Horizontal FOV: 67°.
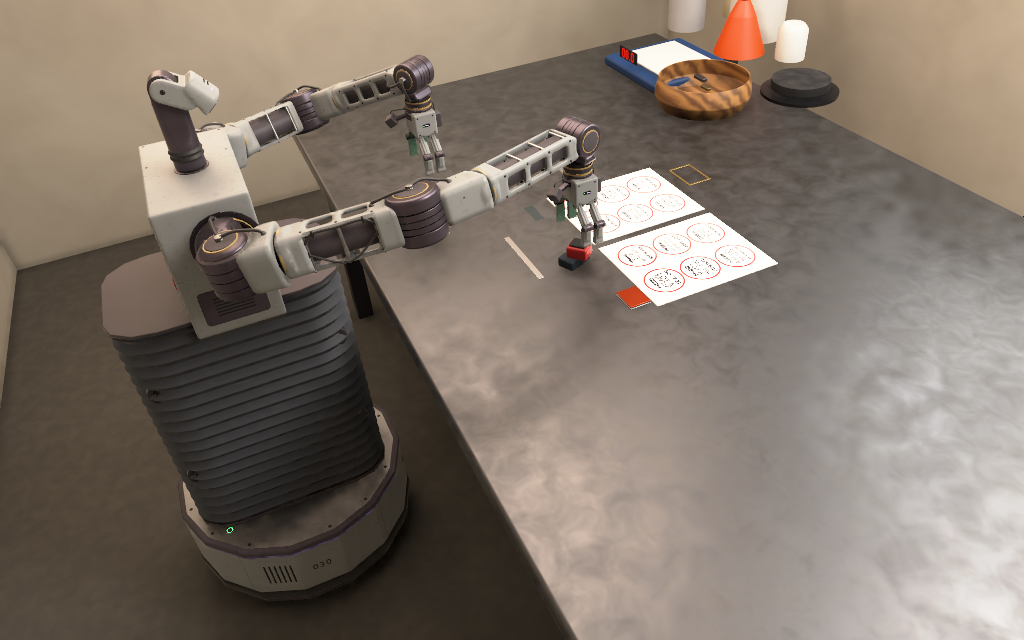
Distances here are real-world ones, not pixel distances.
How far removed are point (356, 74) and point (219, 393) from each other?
230.6 centimetres

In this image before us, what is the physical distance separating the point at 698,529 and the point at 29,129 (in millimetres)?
3192

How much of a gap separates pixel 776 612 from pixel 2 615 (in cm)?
204.3

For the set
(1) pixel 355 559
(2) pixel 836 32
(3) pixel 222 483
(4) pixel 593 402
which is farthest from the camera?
(2) pixel 836 32

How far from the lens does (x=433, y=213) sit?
139.1cm

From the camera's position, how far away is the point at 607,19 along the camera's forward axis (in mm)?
3969

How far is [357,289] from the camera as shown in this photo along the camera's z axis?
289.3 cm

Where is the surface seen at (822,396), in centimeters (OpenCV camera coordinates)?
(57.1, 14.1, 141.3)

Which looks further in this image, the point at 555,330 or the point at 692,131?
the point at 692,131

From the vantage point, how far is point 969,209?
1.859 m

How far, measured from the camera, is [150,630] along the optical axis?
2.006 metres

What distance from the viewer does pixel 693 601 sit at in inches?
43.91

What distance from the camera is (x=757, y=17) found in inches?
108.19

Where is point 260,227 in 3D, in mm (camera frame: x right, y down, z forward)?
(-461, -169, 1406)

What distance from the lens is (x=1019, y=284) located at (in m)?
1.623

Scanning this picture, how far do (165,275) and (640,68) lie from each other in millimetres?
1693

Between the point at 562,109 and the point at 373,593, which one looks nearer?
the point at 373,593

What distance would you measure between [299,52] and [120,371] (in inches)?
62.37

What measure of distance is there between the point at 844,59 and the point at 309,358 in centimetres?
253.1

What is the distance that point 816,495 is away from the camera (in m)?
1.244

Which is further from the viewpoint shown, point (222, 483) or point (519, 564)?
point (519, 564)

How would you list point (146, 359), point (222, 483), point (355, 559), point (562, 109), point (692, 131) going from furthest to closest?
point (562, 109), point (692, 131), point (355, 559), point (222, 483), point (146, 359)

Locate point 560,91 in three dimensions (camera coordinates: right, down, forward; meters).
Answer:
(0.164, -0.774, 2.602)
